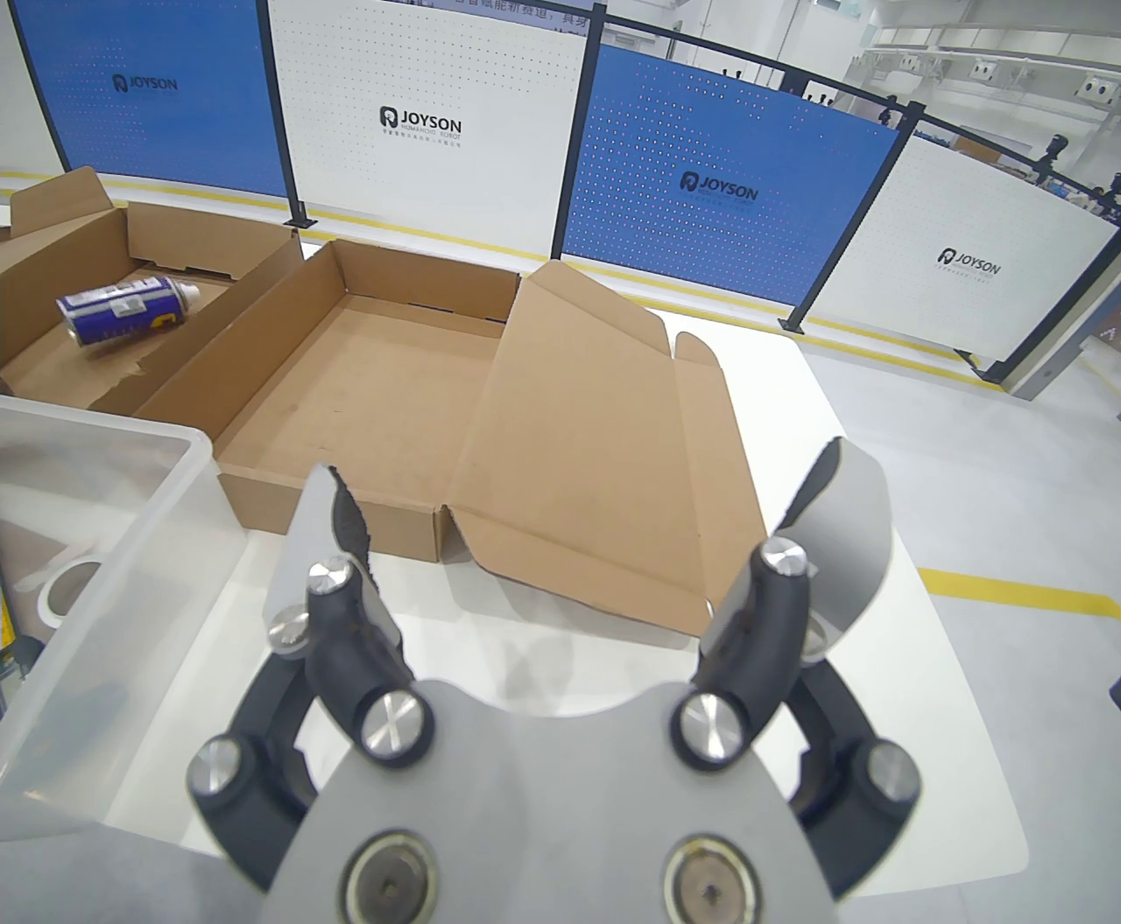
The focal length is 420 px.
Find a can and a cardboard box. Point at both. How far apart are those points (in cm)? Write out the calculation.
Can: pixel (142, 303), depth ≈ 34.7 cm
Cardboard box: pixel (581, 453), depth ≈ 33.6 cm
Offset in the image plane ≈ 41.1 cm
Depth offset = 34.7 - 33.6 = 1.1 cm
Distance = √(offset in the image plane² + depth offset²) = √(41.1² + 1.1²) = 41.1 cm
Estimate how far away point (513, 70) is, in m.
1.774
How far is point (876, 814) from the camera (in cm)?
5.6
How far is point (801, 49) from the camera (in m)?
2.104
